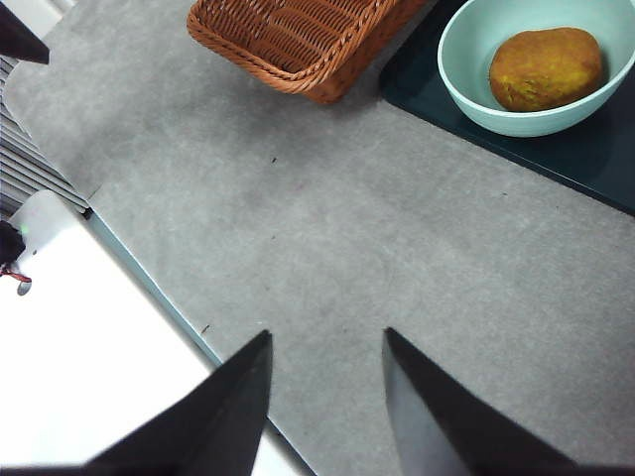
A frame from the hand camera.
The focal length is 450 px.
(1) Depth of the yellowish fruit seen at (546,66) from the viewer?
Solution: ~11.3 inches
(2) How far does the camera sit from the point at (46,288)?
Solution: ~17.3 inches
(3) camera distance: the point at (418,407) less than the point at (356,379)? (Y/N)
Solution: Y
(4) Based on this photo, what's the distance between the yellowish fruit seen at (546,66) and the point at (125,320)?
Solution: ~14.9 inches
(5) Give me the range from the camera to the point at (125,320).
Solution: ~15.4 inches
